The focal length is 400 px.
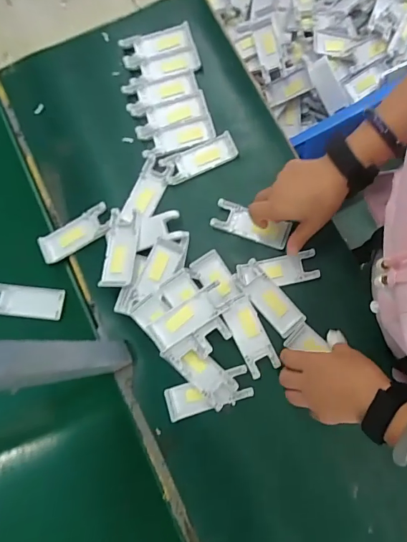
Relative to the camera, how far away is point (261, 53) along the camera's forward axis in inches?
26.57

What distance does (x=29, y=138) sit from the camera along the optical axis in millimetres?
652

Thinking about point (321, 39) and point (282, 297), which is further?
point (321, 39)

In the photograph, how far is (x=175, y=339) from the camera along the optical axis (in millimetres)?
513

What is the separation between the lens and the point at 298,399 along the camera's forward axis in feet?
1.463

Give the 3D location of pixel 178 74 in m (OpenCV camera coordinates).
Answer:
(-0.027, -0.291, 0.618)

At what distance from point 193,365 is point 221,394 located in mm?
50

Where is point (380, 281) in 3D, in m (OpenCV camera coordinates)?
(0.141, 0.008, 0.294)

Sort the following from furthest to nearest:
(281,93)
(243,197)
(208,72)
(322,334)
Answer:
(281,93), (208,72), (243,197), (322,334)

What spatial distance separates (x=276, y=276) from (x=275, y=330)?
0.071 meters

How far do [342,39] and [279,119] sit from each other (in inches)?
6.44

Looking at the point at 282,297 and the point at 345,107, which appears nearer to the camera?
the point at 282,297

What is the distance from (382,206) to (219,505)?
0.422 m

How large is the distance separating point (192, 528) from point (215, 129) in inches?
20.74

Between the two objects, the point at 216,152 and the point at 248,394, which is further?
the point at 216,152

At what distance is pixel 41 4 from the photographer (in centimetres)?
68.5

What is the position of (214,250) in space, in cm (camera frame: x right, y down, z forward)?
(2.4, -2.8, 55.3)

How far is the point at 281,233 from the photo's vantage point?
533mm

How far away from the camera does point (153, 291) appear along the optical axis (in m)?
0.534

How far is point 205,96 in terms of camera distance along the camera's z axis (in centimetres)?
59.9

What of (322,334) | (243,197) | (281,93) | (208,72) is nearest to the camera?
(322,334)

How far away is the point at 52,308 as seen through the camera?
60.4 cm
